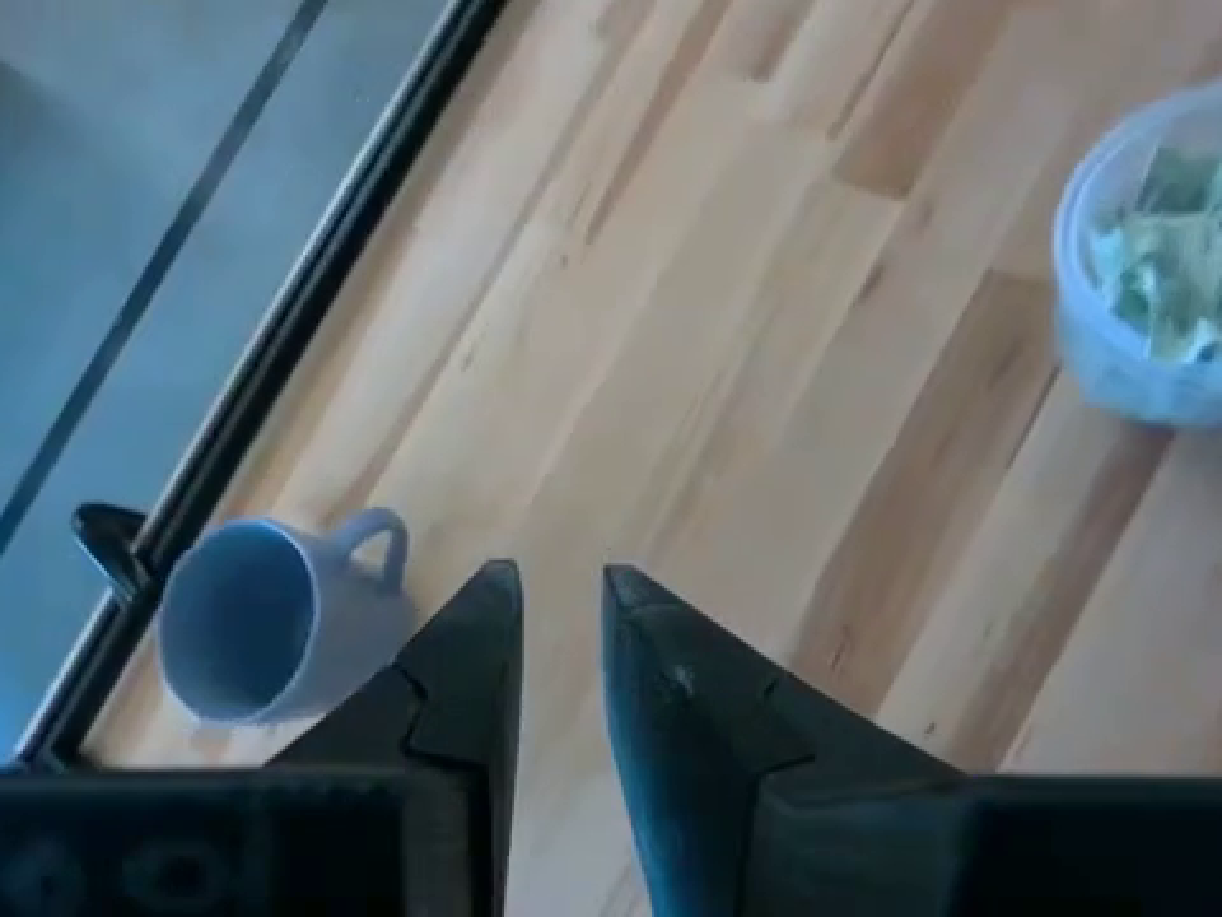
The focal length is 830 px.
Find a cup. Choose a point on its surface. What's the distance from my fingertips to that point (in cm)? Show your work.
Where the fingertips would meet: pixel (570, 611), depth ≈ 11.0 cm
Cup: pixel (288, 622), depth ≈ 43.3 cm
Forward = object depth - fingertip depth = 43.3 - 11.0 = 32.3 cm
Right of the fingertips ≈ -11.8 cm
Down from the fingertips ≈ 6.3 cm
Total distance = sqrt(forward^2 + right^2 + down^2) = sqrt(32.3^2 + (-11.8)^2 + 6.3^2) = 35.0 cm
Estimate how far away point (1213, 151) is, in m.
0.273
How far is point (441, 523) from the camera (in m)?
0.432
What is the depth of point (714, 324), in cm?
40.1
